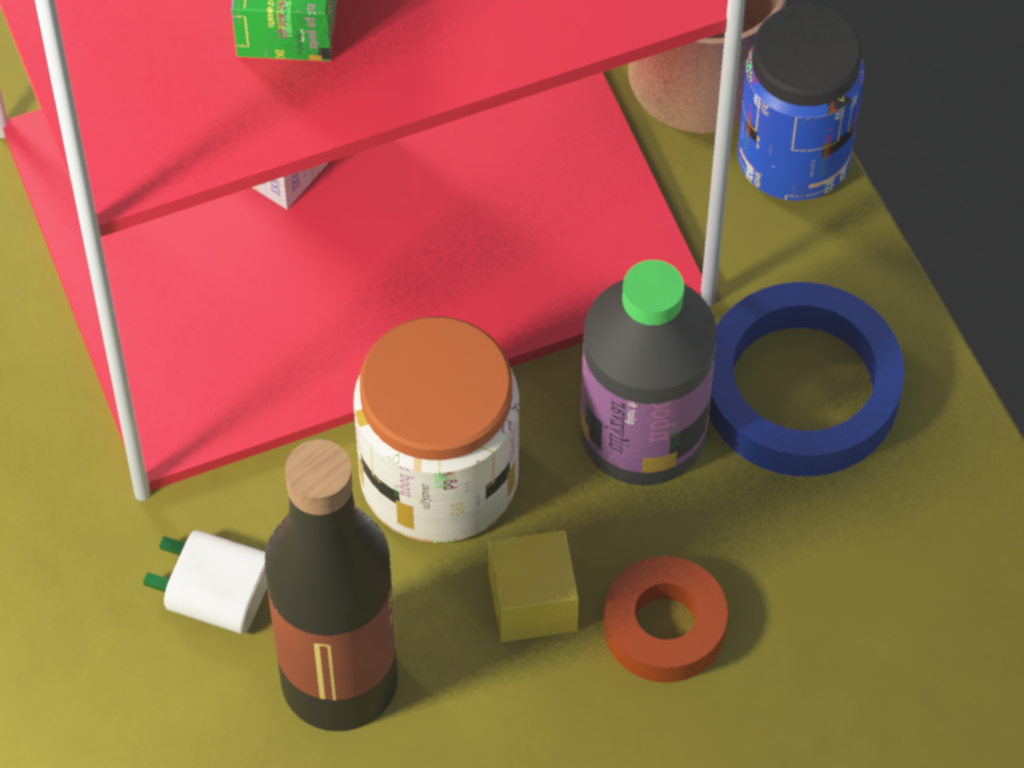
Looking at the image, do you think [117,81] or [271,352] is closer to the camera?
[117,81]

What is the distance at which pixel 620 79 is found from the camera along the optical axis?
6.554 ft

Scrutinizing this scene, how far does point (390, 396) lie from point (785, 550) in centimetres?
23.1

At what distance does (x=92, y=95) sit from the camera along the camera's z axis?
1.672 m

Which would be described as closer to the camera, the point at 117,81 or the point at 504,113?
the point at 117,81

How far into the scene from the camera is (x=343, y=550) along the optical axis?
1.660m

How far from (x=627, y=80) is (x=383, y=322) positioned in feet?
0.692

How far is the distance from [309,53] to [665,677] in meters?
0.377

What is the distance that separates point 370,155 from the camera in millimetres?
1961

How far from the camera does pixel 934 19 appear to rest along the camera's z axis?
3.138m

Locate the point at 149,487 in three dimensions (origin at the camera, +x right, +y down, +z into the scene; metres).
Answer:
(-0.190, 0.054, 1.868)

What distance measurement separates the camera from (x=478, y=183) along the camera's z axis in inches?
76.85

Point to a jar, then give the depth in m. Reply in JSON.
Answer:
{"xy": [800, 102], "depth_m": 1.872}

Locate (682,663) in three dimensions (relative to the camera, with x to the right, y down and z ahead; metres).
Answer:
(0.086, 0.142, 1.803)

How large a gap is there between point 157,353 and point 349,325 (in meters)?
0.104

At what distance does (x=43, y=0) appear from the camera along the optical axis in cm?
147.1

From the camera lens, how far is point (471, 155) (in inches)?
77.19

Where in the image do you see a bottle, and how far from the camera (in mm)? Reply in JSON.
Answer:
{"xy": [647, 376], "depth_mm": 1779}

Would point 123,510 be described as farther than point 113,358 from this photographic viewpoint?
Yes
